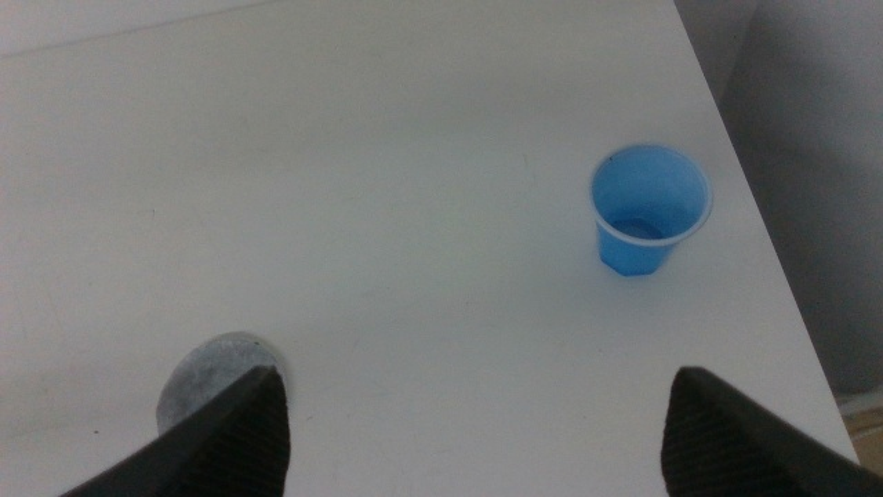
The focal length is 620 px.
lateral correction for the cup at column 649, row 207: 13.5 cm right
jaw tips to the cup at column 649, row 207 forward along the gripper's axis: 31.2 cm
